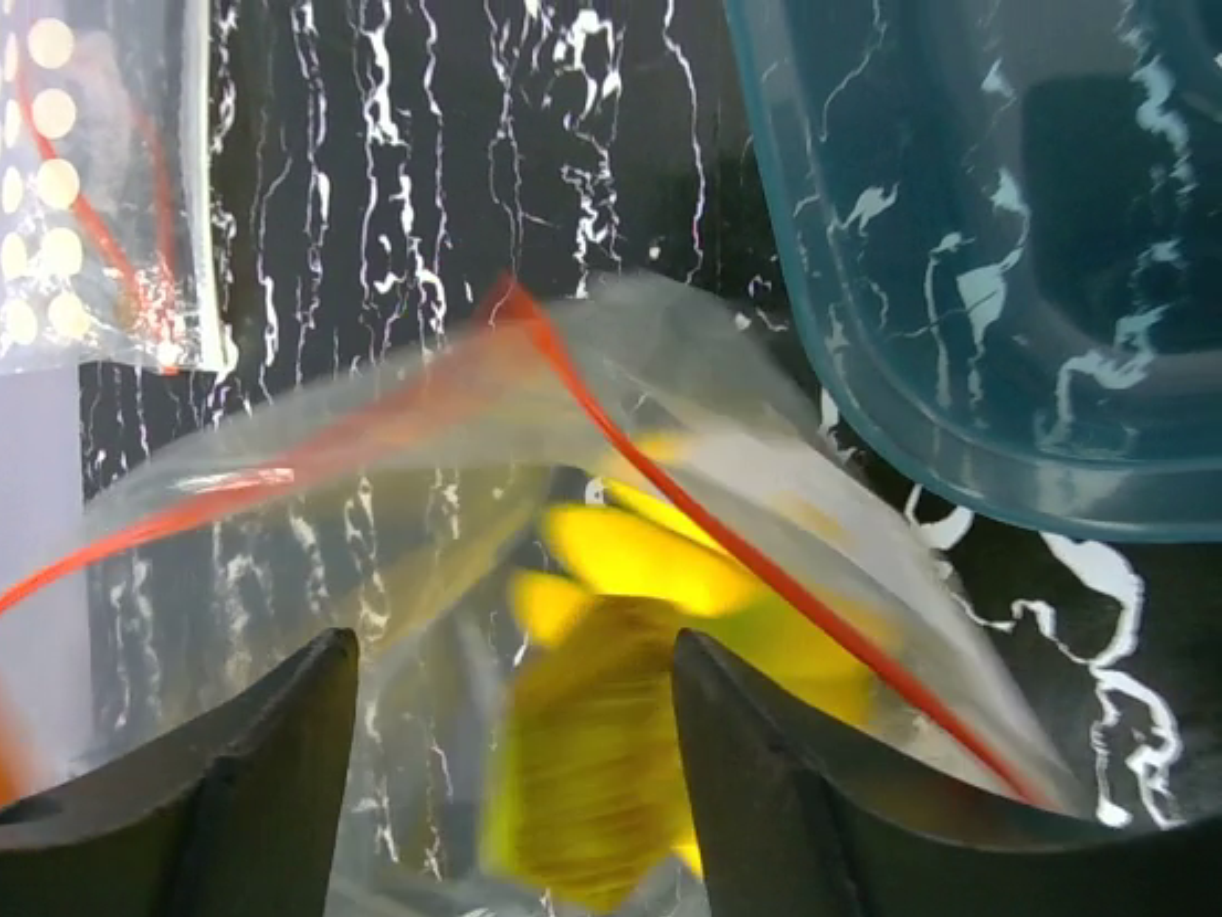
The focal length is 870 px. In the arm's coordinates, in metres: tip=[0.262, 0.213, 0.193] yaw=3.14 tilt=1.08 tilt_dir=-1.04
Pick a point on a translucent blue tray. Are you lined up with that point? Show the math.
Translucent blue tray: pixel (993, 171)
Where the gripper would land, going straight down: (873, 597)
Error right in the image ≈ 0.030 m
Error up in the image ≈ 0.127 m
Image right, in the arm's axes = (cos(yaw), sin(yaw)) = (cos(3.14), sin(3.14)) = (-1.000, 0.002)
Image up, in the arm's axes = (-sin(yaw), cos(yaw)) = (-0.002, -1.000)
Move = error right * image right + error up * image up = 0.030 * (-1.000, 0.002) + 0.127 * (-0.002, -1.000) = (-0.030, -0.127) m
Goal = tip + move = (0.262, 0.213) + (-0.030, -0.127) = (0.232, 0.086) m
Distance to move = sqrt((-0.030)^2 + (-0.127)^2) = 0.130 m
Lined up (within 0.02 m)? 0.130 >= 0.02, so no
